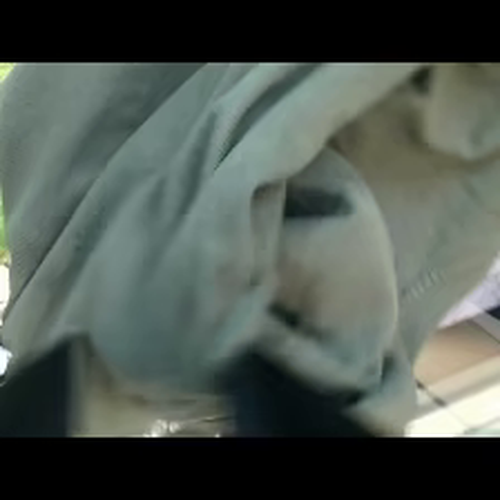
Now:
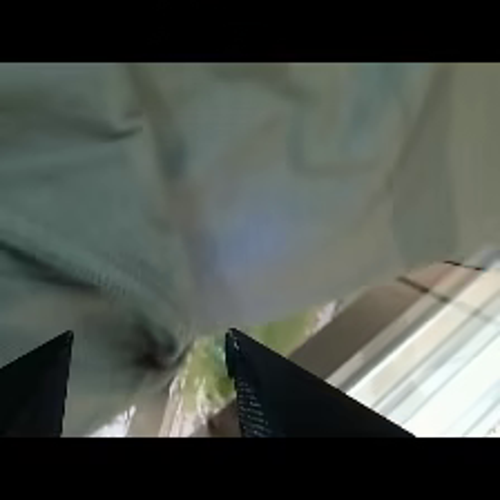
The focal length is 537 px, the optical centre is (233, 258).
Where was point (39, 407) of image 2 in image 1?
on the gripper
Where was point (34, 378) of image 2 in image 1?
on the gripper
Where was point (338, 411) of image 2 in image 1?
on the gripper
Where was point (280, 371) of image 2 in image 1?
on the gripper
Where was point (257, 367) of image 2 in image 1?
on the gripper
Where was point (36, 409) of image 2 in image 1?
on the gripper
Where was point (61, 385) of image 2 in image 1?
on the gripper
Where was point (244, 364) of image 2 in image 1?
on the gripper
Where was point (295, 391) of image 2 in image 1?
on the gripper
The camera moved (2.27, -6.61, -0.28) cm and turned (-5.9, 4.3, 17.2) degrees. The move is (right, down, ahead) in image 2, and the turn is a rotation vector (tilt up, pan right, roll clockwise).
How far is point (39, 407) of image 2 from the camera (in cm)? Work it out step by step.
Match in image 1: it moves with the camera, so can't triangulate
Depth ≈ 12.7 cm
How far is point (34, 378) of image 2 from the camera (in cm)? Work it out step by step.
Match in image 1: it moves with the camera, so can't triangulate
Depth ≈ 12.4 cm
